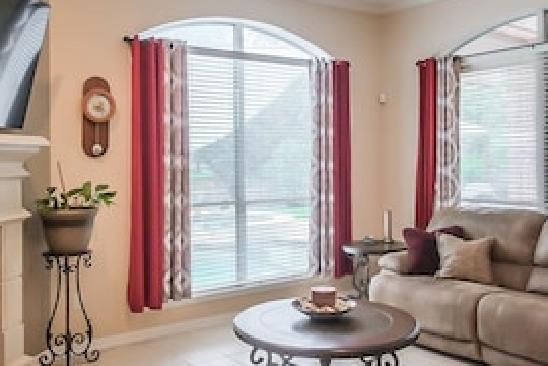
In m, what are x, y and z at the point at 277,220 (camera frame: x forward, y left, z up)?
(5.30, -0.03, -0.34)

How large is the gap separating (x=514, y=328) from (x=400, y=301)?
2.96 ft

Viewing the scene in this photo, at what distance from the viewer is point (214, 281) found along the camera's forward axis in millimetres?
4897

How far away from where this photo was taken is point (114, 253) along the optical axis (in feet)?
13.9

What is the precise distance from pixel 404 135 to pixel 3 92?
368 centimetres

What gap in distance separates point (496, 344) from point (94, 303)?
2.80m

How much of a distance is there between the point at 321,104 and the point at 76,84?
90.4 inches

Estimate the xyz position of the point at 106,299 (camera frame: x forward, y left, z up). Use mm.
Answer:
(4217, 1235, -857)

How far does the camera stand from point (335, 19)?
5.48 meters

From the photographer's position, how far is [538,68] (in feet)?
14.6

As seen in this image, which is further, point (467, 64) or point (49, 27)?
point (467, 64)

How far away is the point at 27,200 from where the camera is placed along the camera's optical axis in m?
3.71

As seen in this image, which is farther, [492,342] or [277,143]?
[277,143]

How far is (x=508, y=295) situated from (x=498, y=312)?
147mm

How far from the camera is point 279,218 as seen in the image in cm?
531

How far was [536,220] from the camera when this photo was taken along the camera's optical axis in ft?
13.8

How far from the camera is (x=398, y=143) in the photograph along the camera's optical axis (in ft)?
18.5

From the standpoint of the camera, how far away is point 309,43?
5299mm

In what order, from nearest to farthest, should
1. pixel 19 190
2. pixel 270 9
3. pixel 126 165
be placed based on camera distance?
pixel 19 190, pixel 126 165, pixel 270 9

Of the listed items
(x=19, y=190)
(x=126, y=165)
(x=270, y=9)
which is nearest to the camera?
(x=19, y=190)

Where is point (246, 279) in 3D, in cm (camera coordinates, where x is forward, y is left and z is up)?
(510, 24, -86)

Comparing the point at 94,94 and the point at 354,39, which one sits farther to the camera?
the point at 354,39

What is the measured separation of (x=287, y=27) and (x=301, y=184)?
1.48m
